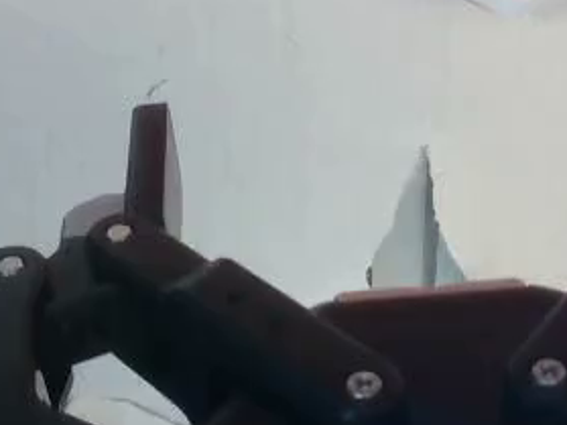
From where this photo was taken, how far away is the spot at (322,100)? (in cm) The camera is 68.1cm from the spot at (322,100).
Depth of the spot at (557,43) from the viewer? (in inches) The camera is 25.9in from the spot at (557,43).
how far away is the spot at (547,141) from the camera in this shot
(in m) Around 0.703m.
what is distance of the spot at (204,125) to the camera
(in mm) Looks like 691mm.
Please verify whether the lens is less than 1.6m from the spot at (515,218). Yes
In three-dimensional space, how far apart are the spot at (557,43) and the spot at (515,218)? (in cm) 12.7cm or so.
